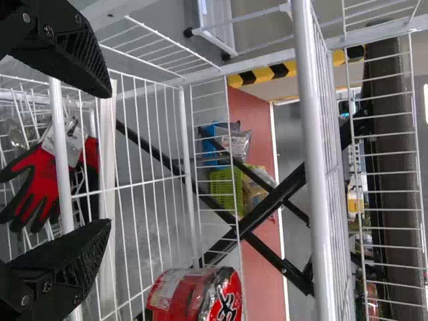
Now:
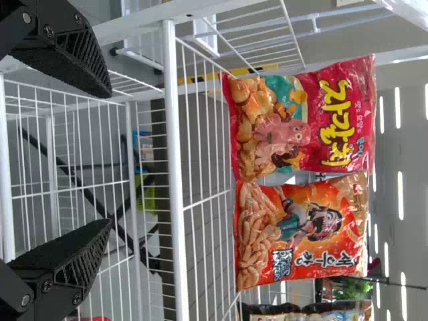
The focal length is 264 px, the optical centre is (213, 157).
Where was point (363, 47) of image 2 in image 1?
hidden
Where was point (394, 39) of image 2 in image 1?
out of view
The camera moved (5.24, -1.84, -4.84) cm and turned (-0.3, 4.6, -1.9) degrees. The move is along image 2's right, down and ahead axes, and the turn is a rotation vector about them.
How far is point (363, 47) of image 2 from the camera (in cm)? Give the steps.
In image 1: hidden, so can't triangulate
Depth by eye: about 123.4 cm
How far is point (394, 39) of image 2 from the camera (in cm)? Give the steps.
In image 1: out of view, so can't triangulate
Depth by eye: about 117.8 cm
